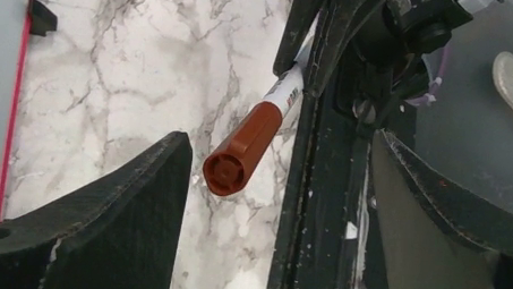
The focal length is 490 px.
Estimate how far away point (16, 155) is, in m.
0.339
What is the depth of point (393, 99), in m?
0.552
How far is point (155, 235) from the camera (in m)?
0.108
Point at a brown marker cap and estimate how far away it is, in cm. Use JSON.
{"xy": [230, 164], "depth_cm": 12.9}
